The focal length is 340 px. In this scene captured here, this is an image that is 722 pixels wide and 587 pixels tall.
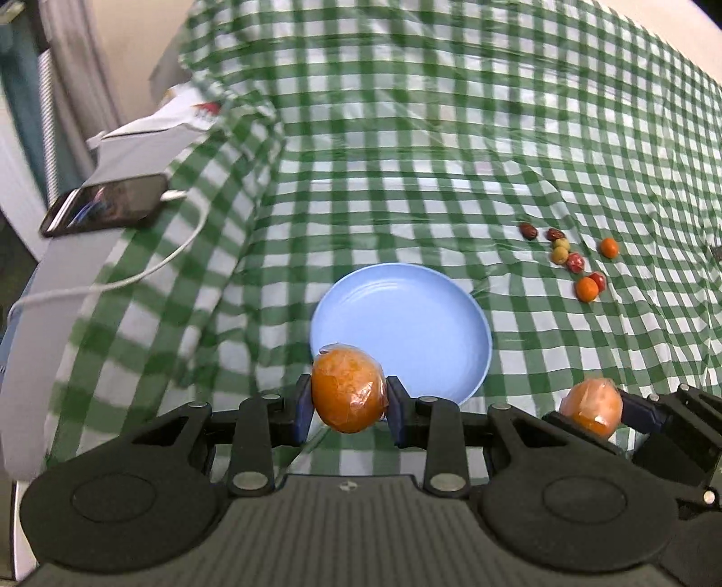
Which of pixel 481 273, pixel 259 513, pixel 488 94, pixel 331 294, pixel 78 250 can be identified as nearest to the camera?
pixel 259 513

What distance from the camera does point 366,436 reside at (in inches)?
12.39

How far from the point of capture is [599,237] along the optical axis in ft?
1.611

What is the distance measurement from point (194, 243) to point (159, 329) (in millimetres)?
112

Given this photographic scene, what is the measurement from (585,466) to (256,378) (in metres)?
0.310

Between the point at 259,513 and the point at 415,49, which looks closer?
the point at 259,513

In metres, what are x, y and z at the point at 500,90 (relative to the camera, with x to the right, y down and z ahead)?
(0.303, -0.424, 0.530)

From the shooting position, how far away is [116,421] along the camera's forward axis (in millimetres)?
189

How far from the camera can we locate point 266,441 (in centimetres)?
7.4

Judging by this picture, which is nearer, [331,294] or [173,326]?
[173,326]

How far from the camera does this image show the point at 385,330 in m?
0.385

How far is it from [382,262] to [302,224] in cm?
13.6

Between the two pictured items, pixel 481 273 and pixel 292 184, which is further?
pixel 292 184

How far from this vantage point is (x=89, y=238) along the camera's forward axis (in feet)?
0.842

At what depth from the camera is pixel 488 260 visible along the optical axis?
45.7 centimetres

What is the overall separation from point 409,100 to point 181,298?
531mm

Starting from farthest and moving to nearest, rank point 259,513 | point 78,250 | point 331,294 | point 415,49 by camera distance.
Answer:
point 415,49 → point 331,294 → point 78,250 → point 259,513

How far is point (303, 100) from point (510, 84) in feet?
1.379

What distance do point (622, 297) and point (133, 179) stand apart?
709 millimetres

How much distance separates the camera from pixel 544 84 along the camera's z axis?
50.9 centimetres

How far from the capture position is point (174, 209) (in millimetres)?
319

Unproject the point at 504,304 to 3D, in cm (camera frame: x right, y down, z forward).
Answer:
(20.3, 0.5, 41.1)

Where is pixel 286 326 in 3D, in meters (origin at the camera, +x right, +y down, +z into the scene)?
(-0.076, 0.031, 0.388)
